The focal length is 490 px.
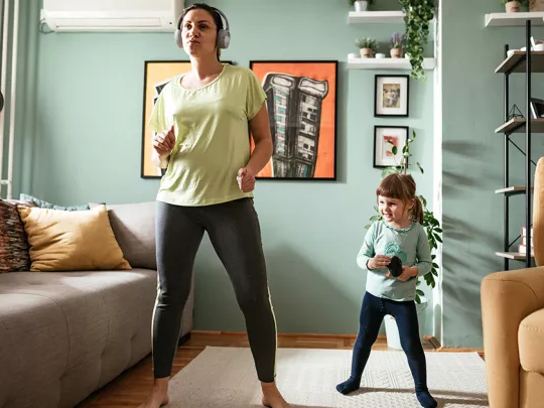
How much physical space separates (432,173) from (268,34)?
1364mm

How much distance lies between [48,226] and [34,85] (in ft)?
4.55

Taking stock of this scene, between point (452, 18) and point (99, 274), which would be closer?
point (99, 274)

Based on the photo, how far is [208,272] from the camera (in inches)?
122

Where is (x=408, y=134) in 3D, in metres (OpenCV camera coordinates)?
(0.85, -0.43, 2.99)

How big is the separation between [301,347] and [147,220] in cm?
110

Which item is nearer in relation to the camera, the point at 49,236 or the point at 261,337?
the point at 261,337

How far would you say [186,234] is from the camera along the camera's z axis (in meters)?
1.58

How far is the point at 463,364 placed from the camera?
2284 millimetres

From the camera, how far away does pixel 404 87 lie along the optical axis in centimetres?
301

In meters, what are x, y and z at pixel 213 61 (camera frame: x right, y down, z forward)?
(-0.19, -0.47, 1.65)

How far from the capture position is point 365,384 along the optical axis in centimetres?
198

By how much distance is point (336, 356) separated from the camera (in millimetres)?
2445

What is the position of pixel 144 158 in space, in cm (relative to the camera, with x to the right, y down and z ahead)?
(-81, -29, 319)

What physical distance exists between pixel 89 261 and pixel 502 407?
185cm

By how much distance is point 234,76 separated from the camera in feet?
5.32

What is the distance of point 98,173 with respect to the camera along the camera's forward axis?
3251 millimetres

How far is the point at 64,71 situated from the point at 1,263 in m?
1.64

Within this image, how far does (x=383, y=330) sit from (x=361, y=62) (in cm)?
164

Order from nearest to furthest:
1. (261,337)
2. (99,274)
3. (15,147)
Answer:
(261,337)
(99,274)
(15,147)

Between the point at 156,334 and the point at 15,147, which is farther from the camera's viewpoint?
the point at 15,147

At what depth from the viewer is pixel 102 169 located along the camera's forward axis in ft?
10.7

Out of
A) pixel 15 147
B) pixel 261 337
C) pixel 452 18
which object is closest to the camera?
pixel 261 337
